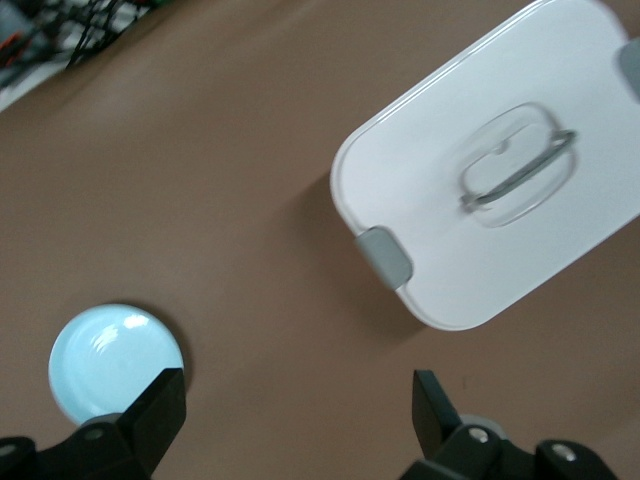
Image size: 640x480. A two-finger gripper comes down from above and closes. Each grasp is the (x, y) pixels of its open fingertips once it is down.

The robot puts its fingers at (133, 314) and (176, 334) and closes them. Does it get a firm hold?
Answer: No

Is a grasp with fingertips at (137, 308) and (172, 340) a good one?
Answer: No

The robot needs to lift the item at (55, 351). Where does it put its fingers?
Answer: [[134, 334], [170, 310]]

